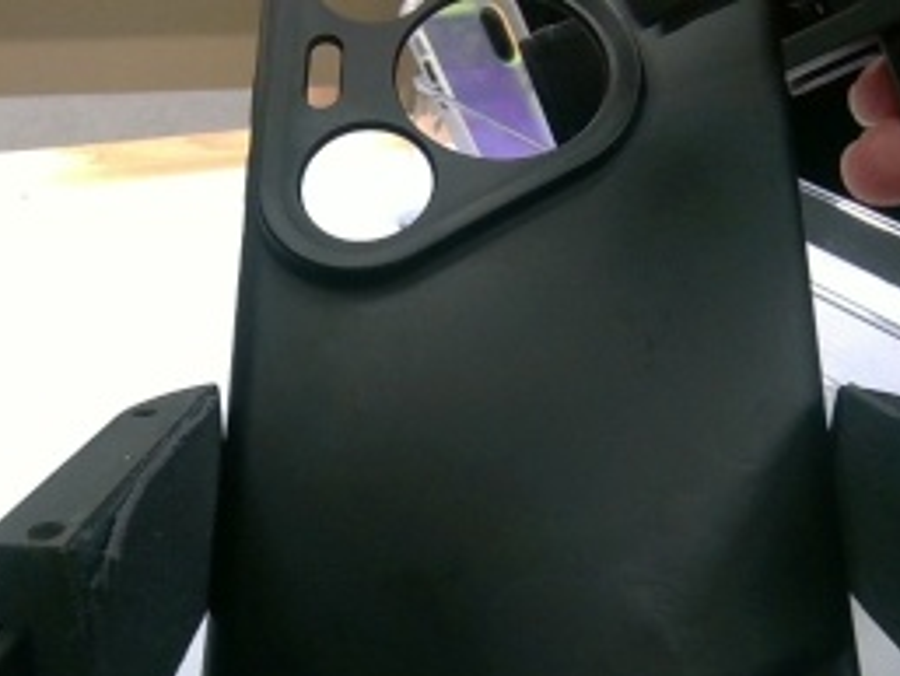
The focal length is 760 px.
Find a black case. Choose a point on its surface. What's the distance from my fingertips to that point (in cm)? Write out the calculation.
Where the fingertips would meet: at (512, 434), depth ≈ 11.2 cm
Black case: at (530, 632), depth ≈ 9.2 cm
Ahead = object depth - fingertip depth = 9.2 - 11.2 = -2.0 cm
Right of the fingertips ≈ 0.1 cm
Down from the fingertips ≈ 2.4 cm
Straight-line distance = sqrt(ahead^2 + right^2 + down^2) = sqrt((-2.0)^2 + 0.1^2 + 2.4^2) = 3.1 cm
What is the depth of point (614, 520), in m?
0.10
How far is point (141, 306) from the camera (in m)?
0.30
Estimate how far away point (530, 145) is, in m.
0.34
